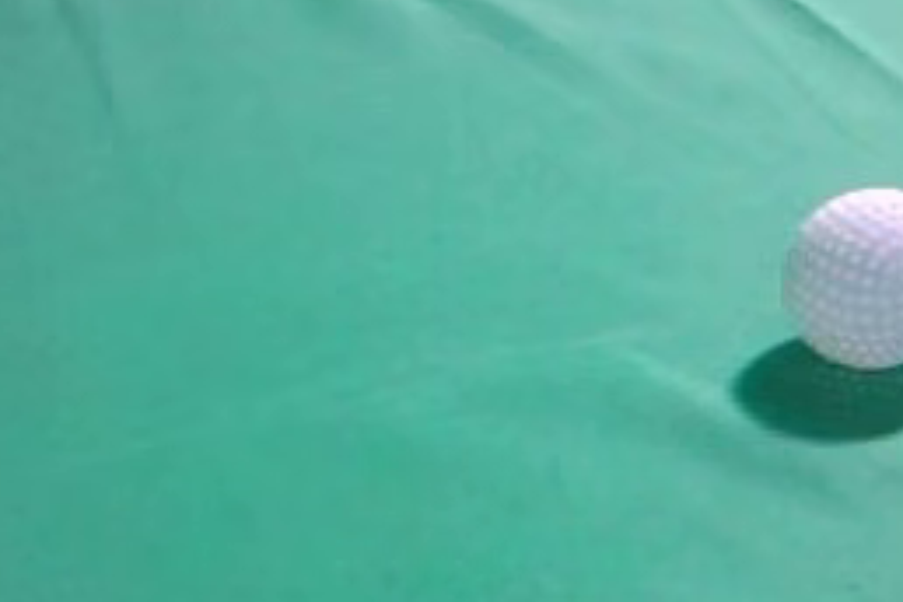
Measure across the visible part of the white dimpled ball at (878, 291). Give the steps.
Real size ≈ 3.9 cm
Endpoints: (878, 190), (878, 369)
Apparent size = 369 - 190 = 179 px
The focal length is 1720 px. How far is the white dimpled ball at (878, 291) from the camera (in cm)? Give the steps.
Distance = focal length * real size / apparent size = 1720 * 3.9 / 179 = 37.5 cm
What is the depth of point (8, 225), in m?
0.483
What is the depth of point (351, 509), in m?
0.370
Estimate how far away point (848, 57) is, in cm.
52.8
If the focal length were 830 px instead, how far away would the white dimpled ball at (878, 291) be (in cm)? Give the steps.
Distance = focal length * real size / apparent size = 830 * 3.9 / 179 = 18.1 cm
